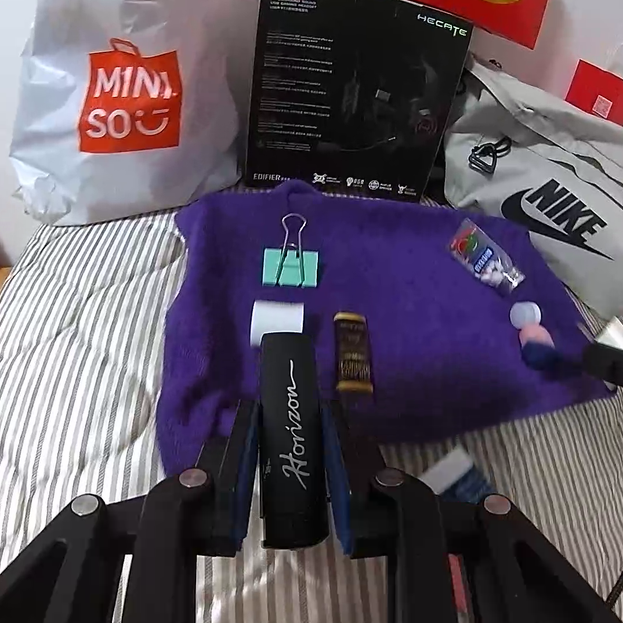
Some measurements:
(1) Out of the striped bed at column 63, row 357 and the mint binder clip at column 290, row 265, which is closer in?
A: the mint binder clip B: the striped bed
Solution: B
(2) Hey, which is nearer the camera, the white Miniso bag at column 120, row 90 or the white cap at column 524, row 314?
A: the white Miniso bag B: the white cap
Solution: A
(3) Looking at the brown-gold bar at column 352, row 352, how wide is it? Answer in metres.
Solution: 0.023 metres
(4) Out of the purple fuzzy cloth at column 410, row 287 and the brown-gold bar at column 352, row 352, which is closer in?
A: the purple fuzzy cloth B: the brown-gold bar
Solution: B
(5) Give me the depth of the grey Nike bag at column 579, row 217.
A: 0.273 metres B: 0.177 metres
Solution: A
